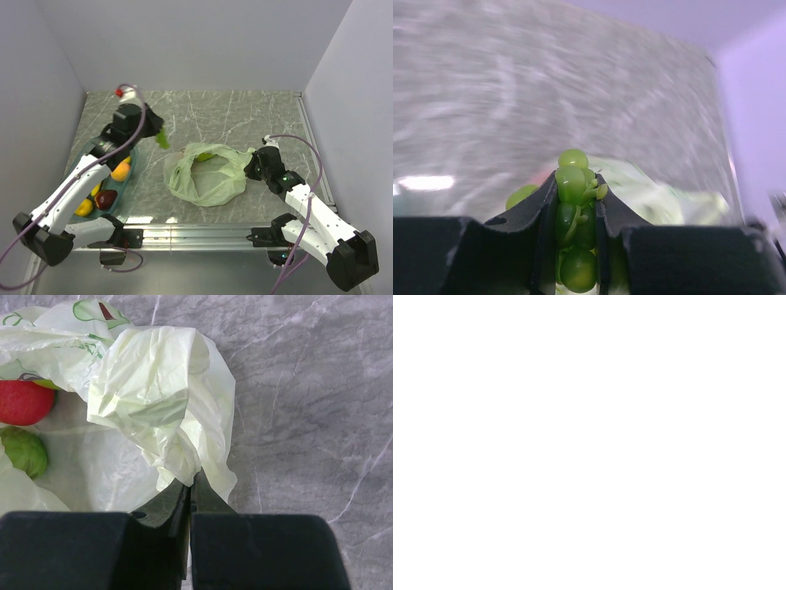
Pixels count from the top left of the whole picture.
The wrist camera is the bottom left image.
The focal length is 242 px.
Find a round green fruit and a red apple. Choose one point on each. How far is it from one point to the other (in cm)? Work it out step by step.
Round green fruit: pixel (24, 452), depth ≈ 27.3 cm
Red apple: pixel (22, 402), depth ≈ 26.0 cm
Gap across the image ≈ 5.5 cm
Depth gap = 27.3 - 26.0 = 1.3 cm
Distance = √(gap across the image² + depth gap²) = √(5.5² + 1.3²) = 5.7 cm
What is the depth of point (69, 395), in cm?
29.7
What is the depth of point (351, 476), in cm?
19.6
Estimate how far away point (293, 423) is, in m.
0.208
